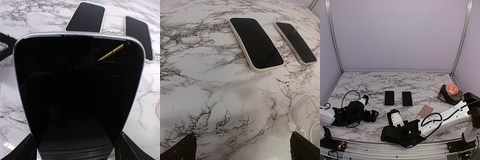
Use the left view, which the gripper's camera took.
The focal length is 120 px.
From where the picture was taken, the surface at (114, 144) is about 9.1 centimeters away.
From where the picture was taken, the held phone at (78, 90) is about 6.9 centimeters away.
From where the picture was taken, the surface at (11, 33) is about 23.4 centimeters away.
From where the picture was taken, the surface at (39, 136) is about 8.1 centimeters away.
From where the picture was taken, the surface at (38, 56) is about 5.8 centimeters away.
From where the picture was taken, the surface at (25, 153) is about 6.8 centimeters away.
